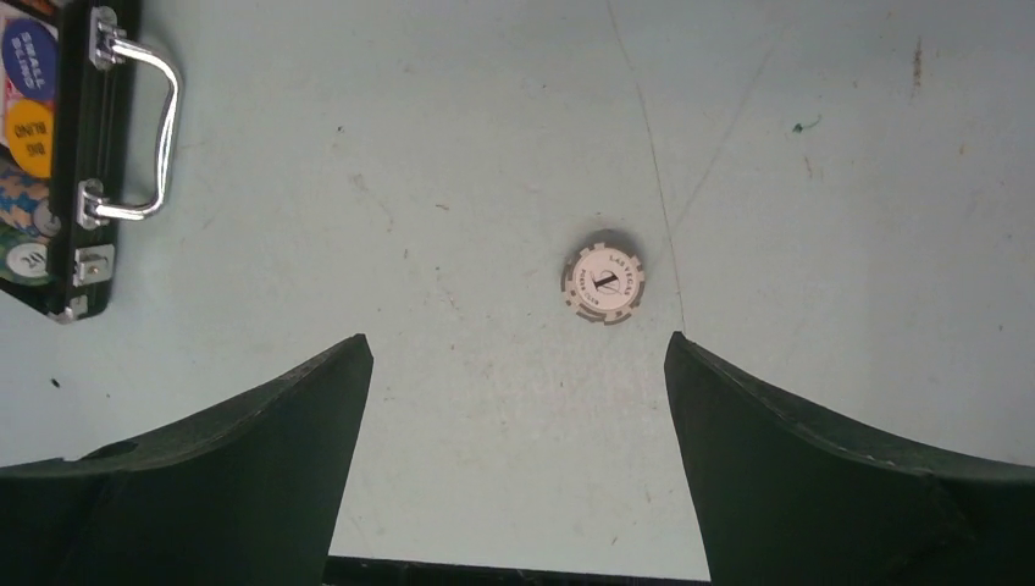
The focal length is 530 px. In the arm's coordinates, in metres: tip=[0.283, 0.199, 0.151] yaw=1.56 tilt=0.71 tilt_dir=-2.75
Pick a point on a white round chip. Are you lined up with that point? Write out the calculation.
White round chip: pixel (602, 281)
Spot straight below the gripper: (599, 266)
Error right in the picture ≈ 0.002 m
Error up in the picture ≈ -0.008 m
Picture right, in the arm's axes = (cos(yaw), sin(yaw)) = (cos(1.56), sin(1.56)) = (0.011, 1.000)
Picture up, in the arm's axes = (-sin(yaw), cos(yaw)) = (-1.000, 0.011)
Move = error right × picture right + error up × picture up = 0.002 × (0.011, 1.000) + (-0.008) × (-1.000, 0.011) = (0.008, 0.002) m
Goal = tip + move = (0.283, 0.199) + (0.008, 0.002) = (0.291, 0.201) m
Distance to move = √(0.008² + 0.002²) = 0.008 m
Lined up (within 0.02 m)? 0.008 < 0.02, so yes
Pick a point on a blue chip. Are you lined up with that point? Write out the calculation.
Blue chip: pixel (31, 45)
Spot straight below the gripper: (599, 266)
Error right in the picture ≈ -0.349 m
Error up in the picture ≈ 0.120 m
Picture right, in the arm's axes = (cos(yaw), sin(yaw)) = (cos(1.56), sin(1.56)) = (0.011, 1.000)
Picture up, in the arm's axes = (-sin(yaw), cos(yaw)) = (-1.000, 0.011)
Move = error right × picture right + error up × picture up = -0.349 × (0.011, 1.000) + 0.120 × (-1.000, 0.011) = (-0.124, -0.348) m
Goal = tip + move = (0.283, 0.199) + (-0.124, -0.348) = (0.159, -0.149) m
Distance to move = √((-0.124)² + (-0.348)²) = 0.369 m
Lined up (within 0.02 m)? 0.369 ≥ 0.02, so no
